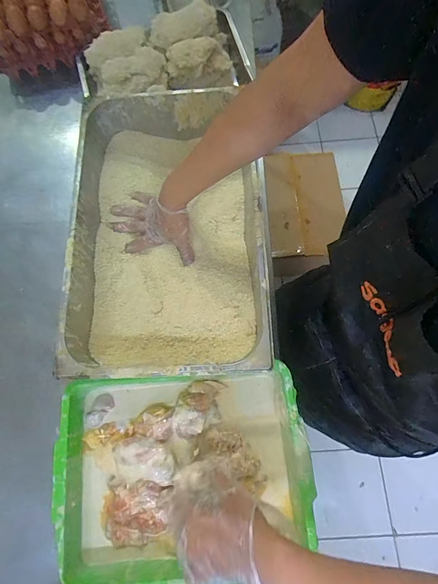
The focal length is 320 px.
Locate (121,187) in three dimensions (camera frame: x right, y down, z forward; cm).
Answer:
(-19.4, -20.9, 64.0)

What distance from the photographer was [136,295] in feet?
1.915

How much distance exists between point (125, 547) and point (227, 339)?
327mm

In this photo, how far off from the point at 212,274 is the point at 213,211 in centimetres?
15.6

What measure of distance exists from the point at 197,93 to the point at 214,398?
550 millimetres

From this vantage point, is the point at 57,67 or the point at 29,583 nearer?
the point at 29,583

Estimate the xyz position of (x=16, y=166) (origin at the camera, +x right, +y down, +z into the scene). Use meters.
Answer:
(-0.493, -0.305, 0.781)

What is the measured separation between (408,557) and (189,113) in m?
1.611

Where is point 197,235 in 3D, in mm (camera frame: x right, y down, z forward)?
(-42, -112, 640)

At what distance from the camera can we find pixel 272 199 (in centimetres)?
133.0

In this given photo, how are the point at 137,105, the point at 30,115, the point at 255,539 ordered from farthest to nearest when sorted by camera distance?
the point at 30,115, the point at 137,105, the point at 255,539

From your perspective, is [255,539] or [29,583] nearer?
[255,539]

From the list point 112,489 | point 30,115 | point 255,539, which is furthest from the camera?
point 30,115

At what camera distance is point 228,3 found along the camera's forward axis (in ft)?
2.657

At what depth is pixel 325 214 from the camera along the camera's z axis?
150.0cm

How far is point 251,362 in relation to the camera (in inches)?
18.14

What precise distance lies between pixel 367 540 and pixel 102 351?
1.307 m

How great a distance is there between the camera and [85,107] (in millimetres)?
609

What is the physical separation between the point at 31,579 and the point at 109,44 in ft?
3.417

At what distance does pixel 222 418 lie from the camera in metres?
0.511

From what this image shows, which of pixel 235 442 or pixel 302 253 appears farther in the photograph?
pixel 302 253

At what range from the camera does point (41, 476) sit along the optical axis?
57.7 cm

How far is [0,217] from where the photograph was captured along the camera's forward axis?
2.330 ft
